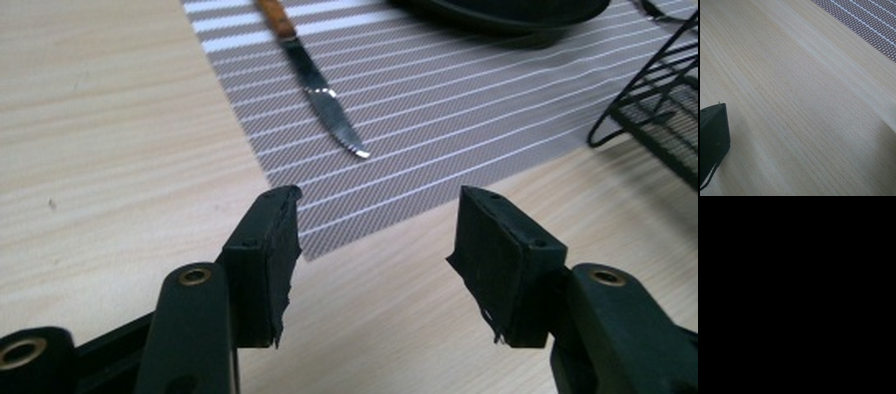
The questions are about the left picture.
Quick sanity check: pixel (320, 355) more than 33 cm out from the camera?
No
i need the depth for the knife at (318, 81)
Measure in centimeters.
Approx. 21.6 cm
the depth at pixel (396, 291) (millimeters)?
Approx. 154 mm
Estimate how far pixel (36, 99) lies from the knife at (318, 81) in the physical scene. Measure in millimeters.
Approx. 150 mm
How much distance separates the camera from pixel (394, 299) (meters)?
Approx. 0.152 m
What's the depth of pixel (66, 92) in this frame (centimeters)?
Approx. 19.0 cm
